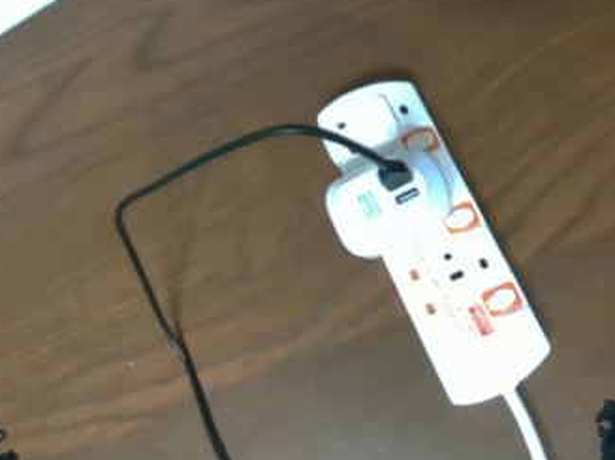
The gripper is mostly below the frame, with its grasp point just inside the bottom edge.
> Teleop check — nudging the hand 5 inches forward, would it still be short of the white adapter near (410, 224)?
Yep
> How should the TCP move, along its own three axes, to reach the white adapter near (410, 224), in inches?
right: 2.8, down: 2.7 and forward: 9.6
